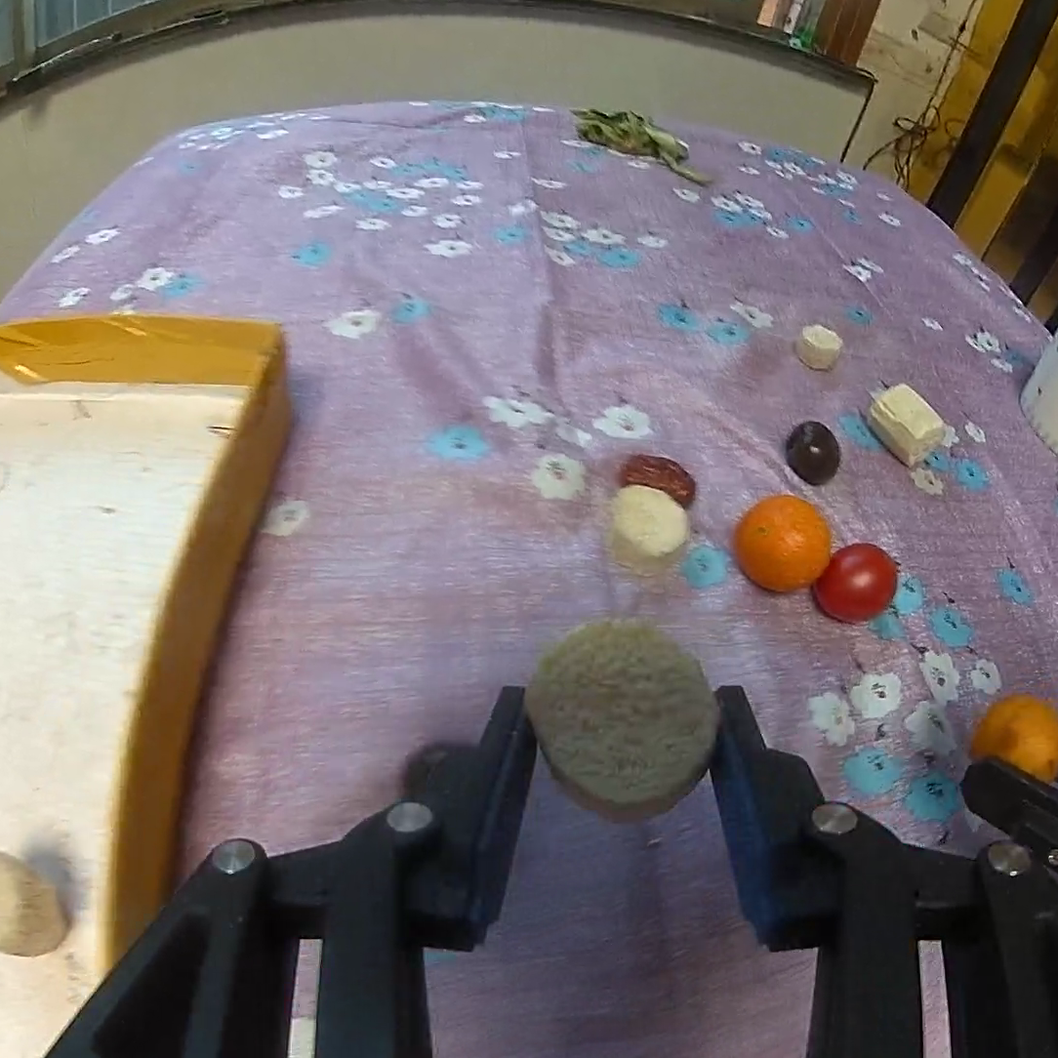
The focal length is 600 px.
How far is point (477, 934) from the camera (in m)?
0.067
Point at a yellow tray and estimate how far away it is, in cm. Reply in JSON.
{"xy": [120, 507], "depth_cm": 17.4}
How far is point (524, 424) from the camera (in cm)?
23.2
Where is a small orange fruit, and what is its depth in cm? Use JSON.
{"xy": [782, 542], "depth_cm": 20.1}
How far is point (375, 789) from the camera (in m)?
0.150
